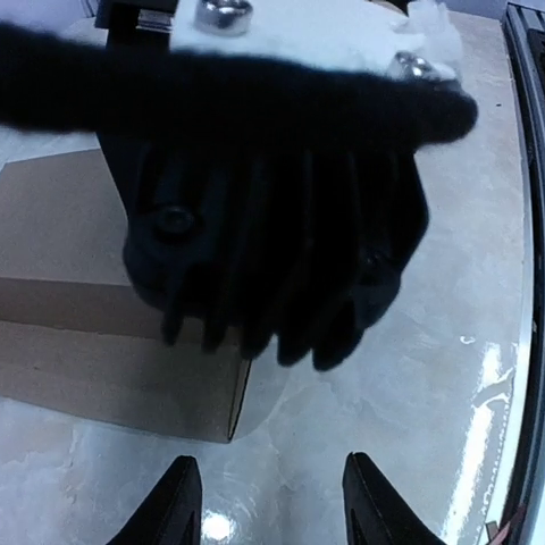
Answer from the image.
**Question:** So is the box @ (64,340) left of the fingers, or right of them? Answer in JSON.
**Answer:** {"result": "left"}

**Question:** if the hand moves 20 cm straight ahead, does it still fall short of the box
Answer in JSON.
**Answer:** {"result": false}

